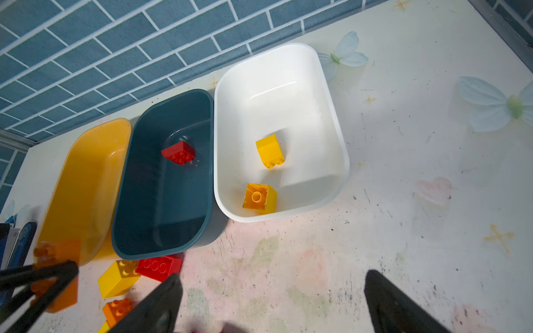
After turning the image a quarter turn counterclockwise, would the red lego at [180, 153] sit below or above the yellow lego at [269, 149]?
below
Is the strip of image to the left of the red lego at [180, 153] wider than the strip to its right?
no
